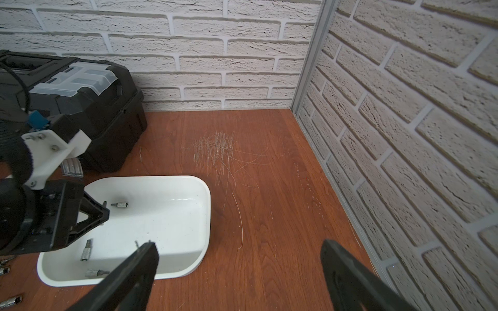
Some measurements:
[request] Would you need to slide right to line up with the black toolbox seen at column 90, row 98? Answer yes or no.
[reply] no
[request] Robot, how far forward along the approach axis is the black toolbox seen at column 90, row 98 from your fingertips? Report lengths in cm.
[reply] About 27.4 cm along the axis.
